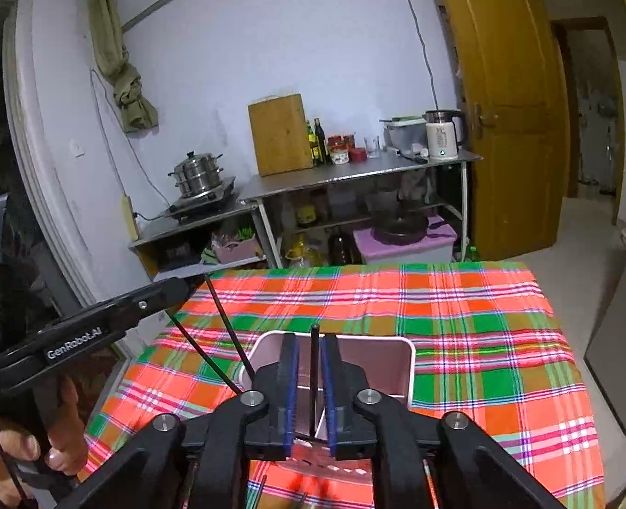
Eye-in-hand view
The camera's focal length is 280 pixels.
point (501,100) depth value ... 44 inches.
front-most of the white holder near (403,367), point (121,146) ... The white holder near (403,367).
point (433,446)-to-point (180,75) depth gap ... 50 inches.
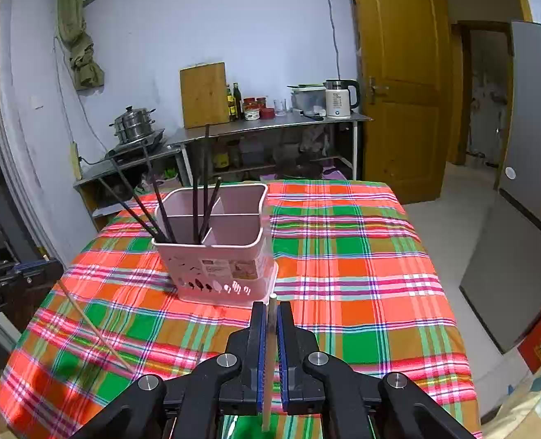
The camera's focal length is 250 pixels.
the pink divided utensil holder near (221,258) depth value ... 12 inches.
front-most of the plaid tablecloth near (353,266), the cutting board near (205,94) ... The plaid tablecloth.
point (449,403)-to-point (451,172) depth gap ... 88 inches.
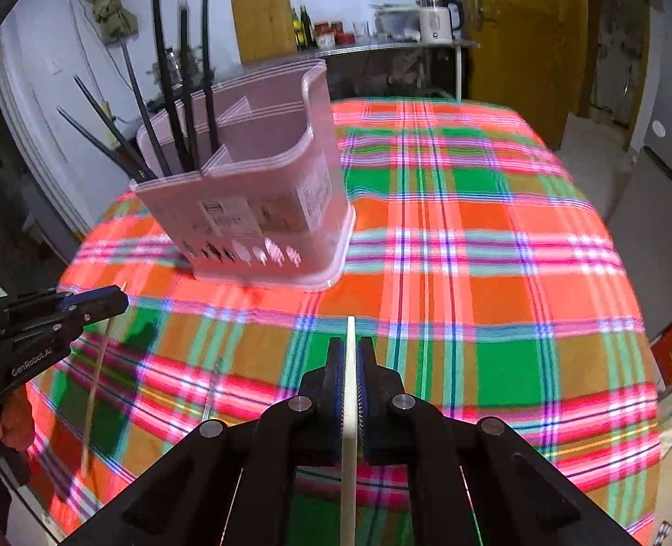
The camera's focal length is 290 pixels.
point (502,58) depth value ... 39 inches.
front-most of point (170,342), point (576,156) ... Point (170,342).
